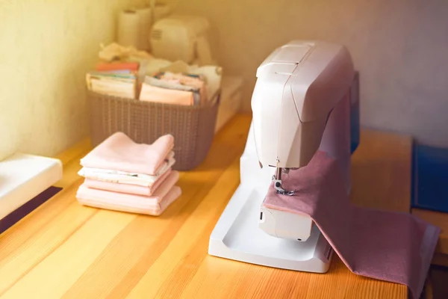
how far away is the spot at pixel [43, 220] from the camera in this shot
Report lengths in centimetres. 137.6 centimetres
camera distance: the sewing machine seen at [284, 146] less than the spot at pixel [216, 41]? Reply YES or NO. YES
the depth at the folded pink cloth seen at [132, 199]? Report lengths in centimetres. 139.7 centimetres
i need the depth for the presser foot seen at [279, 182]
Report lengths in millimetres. 1275 millimetres
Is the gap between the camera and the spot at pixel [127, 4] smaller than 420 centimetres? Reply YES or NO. YES
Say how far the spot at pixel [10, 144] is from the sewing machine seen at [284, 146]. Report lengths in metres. 0.504 metres
